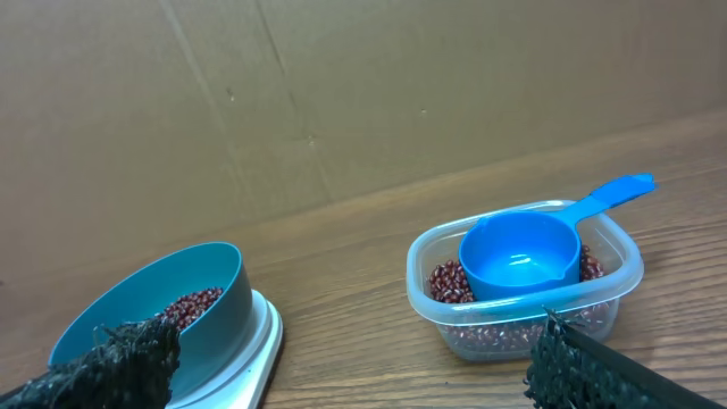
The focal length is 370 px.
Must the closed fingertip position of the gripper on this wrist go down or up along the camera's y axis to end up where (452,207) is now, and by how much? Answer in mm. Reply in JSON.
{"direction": "up", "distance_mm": 28}

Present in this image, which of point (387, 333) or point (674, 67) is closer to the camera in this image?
point (387, 333)

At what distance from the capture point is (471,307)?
24.5 cm

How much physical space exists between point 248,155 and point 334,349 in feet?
1.326

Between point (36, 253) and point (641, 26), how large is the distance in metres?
1.178

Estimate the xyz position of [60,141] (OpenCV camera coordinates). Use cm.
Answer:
(-54.7, -11.2, 66.6)

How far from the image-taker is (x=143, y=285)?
1.278 ft

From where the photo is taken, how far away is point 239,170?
25.77 inches

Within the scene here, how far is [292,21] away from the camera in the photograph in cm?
54.1

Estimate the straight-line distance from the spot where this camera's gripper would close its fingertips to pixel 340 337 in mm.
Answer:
282

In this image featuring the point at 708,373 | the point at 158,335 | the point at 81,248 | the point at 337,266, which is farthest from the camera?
the point at 81,248

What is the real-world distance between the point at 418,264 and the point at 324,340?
13.0cm

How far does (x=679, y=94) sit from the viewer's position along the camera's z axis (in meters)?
0.532

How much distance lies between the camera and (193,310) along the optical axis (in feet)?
1.241

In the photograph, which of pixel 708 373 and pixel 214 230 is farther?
pixel 214 230

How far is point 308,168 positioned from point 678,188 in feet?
1.646

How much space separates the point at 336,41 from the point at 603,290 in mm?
474

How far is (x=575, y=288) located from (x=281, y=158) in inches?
19.91

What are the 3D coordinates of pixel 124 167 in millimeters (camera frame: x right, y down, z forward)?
(-436, -65, 676)

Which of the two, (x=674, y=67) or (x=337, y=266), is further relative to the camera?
(x=674, y=67)

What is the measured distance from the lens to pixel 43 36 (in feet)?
1.925

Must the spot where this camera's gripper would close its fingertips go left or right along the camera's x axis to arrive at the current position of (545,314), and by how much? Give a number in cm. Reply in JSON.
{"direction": "right", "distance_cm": 12.0}

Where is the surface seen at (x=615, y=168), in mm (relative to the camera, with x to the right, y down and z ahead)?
(329, -44, 472)

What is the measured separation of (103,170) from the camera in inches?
26.88

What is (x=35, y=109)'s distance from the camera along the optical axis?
2.107 feet

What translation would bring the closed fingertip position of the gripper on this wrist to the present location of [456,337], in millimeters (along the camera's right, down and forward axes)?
(71, 65, 176)

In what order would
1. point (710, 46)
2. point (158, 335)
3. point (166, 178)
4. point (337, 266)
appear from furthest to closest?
point (166, 178), point (710, 46), point (337, 266), point (158, 335)
